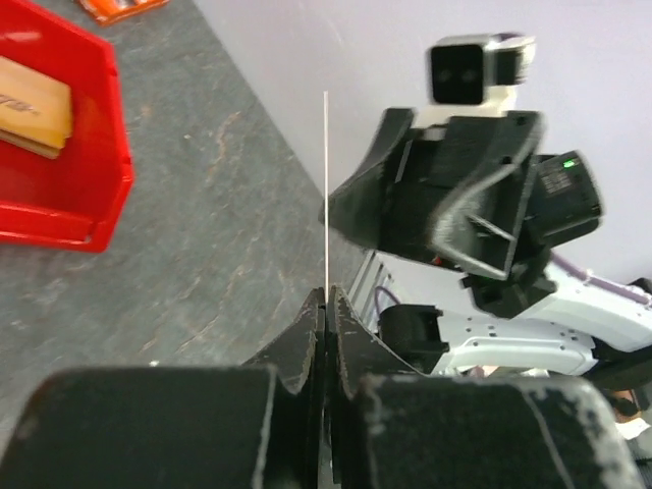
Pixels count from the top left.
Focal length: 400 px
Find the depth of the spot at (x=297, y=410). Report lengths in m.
~0.05 meters
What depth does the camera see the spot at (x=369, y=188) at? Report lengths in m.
~0.23 meters
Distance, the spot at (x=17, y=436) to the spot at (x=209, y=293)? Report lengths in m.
~0.41 meters
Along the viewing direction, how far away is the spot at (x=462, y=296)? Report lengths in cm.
~80 centimeters
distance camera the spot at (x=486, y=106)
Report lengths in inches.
~11 inches
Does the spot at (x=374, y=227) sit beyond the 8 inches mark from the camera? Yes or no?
yes
